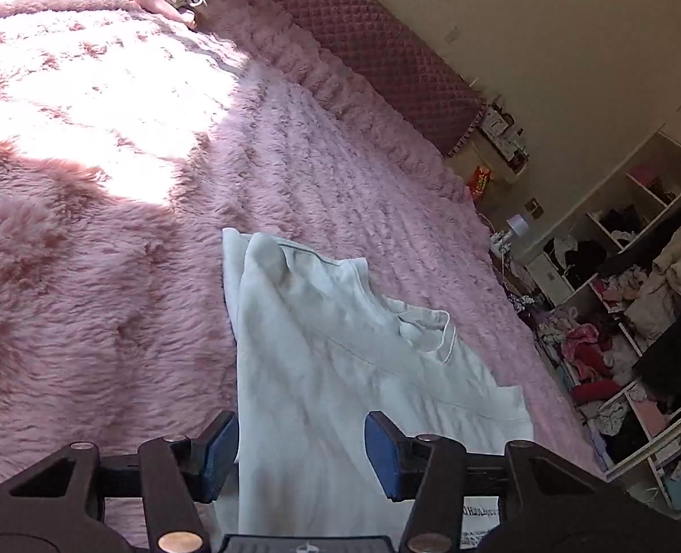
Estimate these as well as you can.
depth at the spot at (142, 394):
19.2 centimetres.
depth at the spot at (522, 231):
173.7 centimetres.
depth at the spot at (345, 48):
173.9 centimetres.
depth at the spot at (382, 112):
175.0 centimetres.
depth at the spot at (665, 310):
191.8 centimetres.
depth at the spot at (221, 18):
121.5 centimetres.
